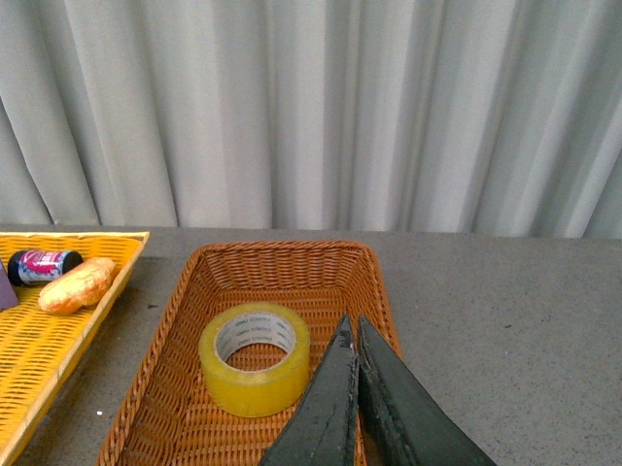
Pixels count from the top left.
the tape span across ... 4.0 inches
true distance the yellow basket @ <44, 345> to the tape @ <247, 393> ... 10.7 inches
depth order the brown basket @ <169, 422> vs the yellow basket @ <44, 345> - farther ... The yellow basket
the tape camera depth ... 13.4 inches
